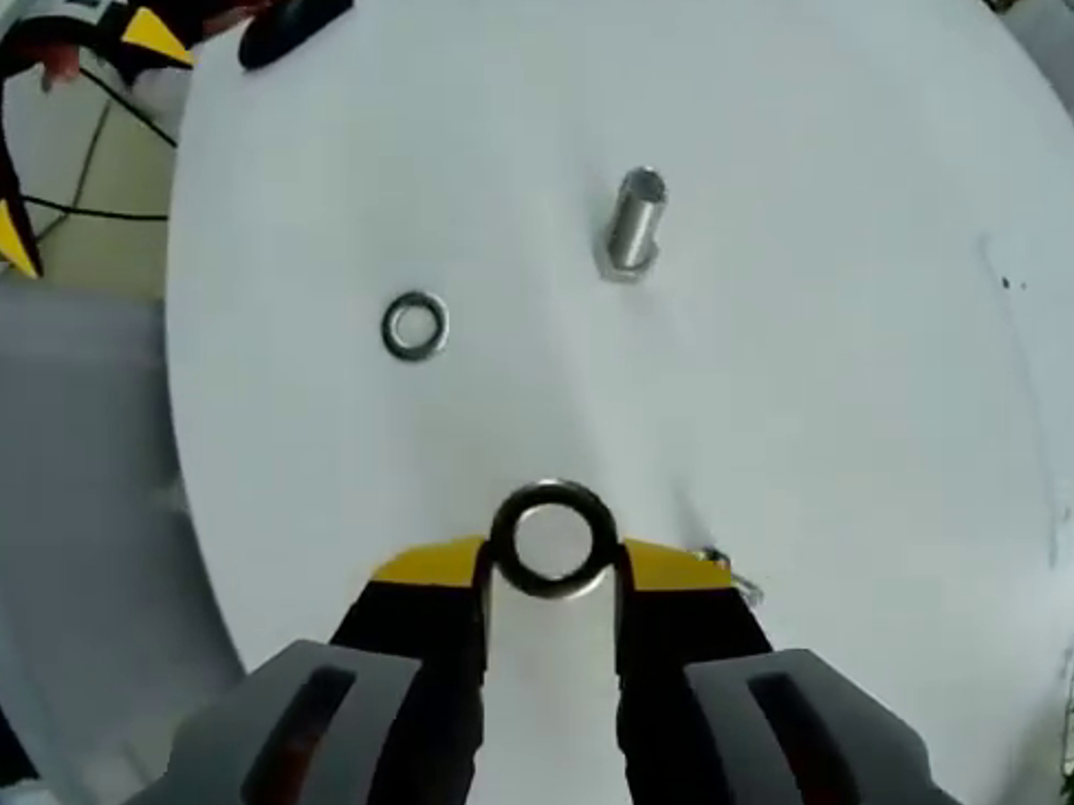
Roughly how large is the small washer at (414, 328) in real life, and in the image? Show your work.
Real span ~ 3.6 cm
Edge pixels: (414, 291), (414, 361)
Span in the image = 361 - 291 = 70 px
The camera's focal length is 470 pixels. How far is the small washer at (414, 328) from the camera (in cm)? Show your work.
Depth = focal length * real span / span in the image = 470 * 3.6 / 70 = 24.2 cm
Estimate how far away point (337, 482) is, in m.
0.211
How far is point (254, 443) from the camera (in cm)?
21.6
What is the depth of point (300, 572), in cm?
19.9
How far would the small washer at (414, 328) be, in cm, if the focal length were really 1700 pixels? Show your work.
Depth = focal length * real span / span in the image = 1700 * 3.6 / 70 = 87.4 cm
